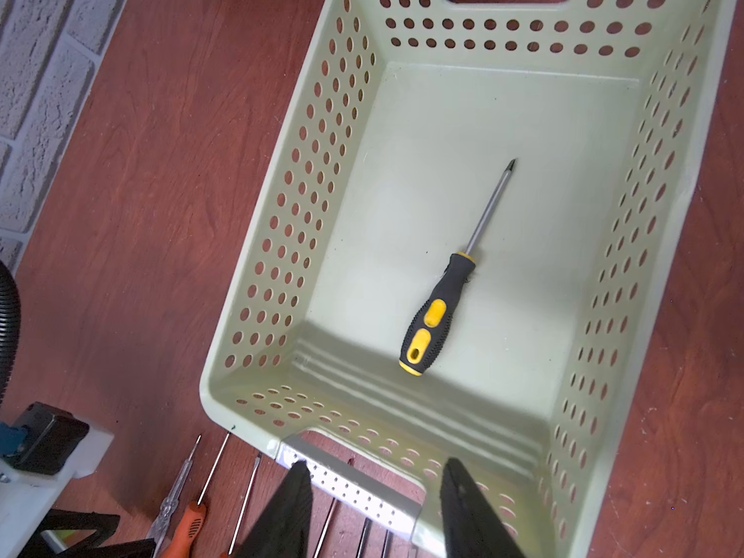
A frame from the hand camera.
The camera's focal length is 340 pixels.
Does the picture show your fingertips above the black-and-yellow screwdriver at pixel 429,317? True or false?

False

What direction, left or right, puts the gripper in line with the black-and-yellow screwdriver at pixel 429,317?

Right

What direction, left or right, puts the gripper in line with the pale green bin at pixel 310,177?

Left

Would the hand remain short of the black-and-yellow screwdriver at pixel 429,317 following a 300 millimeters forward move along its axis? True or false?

False

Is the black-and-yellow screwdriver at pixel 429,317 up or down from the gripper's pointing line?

Down

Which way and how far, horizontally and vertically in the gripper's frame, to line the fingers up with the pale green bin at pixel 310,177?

Left 5.5 centimeters, up 4.9 centimeters

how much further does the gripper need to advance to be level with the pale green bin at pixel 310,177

18.7 centimeters

